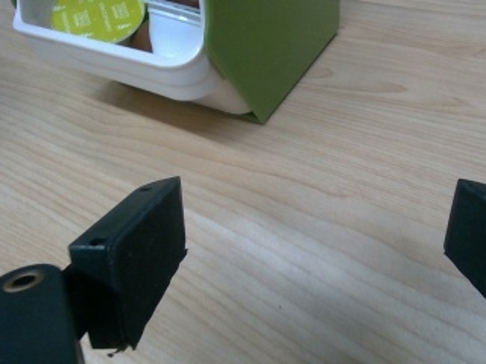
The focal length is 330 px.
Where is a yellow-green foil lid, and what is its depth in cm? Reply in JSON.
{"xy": [104, 20], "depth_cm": 18.8}
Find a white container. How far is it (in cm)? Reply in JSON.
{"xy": [183, 78], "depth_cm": 13.9}
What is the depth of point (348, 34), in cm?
25.7
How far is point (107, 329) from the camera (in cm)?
6.5
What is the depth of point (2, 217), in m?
0.17
